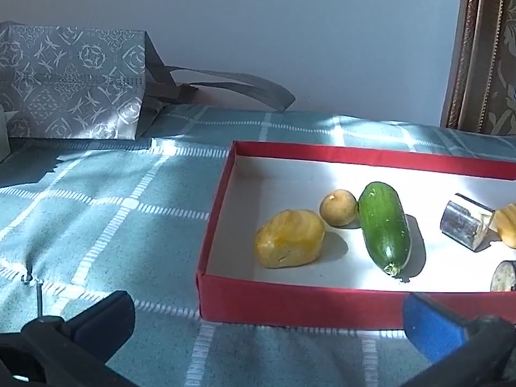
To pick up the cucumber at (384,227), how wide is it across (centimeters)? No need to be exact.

Around 3 cm, I'd say.

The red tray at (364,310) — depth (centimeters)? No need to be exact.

Roughly 21 cm.

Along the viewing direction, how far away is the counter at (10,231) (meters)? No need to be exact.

Roughly 0.27 m.

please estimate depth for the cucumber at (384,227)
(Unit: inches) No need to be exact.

It's about 10 in away.

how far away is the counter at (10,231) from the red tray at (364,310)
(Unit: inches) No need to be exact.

The distance is about 10 in.

